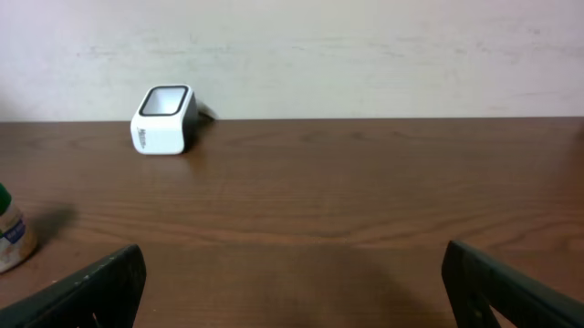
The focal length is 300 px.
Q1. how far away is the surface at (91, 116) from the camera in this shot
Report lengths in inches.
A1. 24.6 inches.

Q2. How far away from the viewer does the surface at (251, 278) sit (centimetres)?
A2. 28.1 centimetres.

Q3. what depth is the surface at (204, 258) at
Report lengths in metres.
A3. 0.304 metres.

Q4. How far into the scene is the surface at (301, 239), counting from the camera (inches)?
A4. 12.6 inches.

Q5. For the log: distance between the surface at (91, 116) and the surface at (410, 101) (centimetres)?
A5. 65.4 centimetres.

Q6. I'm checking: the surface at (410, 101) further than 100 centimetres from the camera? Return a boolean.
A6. False

